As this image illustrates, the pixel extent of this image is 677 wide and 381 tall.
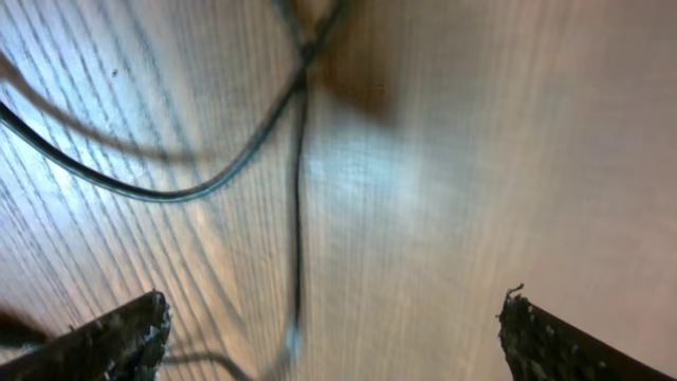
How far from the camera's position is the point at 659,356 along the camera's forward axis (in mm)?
267

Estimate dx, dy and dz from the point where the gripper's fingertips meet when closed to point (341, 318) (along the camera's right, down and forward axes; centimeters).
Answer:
(0.2, 4.2, 11.0)

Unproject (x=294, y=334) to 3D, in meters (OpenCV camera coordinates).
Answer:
(-0.027, 0.087, 0.207)

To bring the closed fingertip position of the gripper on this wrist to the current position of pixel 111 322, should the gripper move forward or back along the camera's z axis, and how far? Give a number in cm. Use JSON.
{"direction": "back", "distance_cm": 2.3}

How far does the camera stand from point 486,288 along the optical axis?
20.7 cm

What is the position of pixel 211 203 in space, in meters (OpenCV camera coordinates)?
(-0.060, 0.006, 0.160)

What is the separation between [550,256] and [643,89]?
0.098m

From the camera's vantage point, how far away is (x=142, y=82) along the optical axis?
13.2 cm

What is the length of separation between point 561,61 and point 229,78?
14.1cm

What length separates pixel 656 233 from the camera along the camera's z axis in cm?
20.3

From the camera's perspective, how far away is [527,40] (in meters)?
0.142

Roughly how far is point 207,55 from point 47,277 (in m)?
0.139

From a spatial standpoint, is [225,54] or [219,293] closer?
[225,54]

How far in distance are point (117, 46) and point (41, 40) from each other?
25mm

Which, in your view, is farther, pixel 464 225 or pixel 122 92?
pixel 464 225

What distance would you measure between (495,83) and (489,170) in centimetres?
4.3

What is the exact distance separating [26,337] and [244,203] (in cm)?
14.5

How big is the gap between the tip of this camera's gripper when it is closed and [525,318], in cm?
4.8

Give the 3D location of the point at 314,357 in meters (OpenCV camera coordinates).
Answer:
(-0.016, 0.106, 0.219)

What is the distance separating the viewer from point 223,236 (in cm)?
17.0

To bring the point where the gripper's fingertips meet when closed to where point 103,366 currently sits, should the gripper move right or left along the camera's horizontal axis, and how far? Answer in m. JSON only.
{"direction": "left", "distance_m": 0.048}

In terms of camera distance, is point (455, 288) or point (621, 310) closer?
point (455, 288)

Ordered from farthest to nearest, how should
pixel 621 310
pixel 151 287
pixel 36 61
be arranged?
pixel 621 310 → pixel 151 287 → pixel 36 61

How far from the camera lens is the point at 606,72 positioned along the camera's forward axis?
0.153 m

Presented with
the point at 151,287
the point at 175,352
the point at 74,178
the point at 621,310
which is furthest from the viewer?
the point at 621,310

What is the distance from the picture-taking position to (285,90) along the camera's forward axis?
140mm

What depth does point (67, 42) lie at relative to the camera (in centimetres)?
12.3
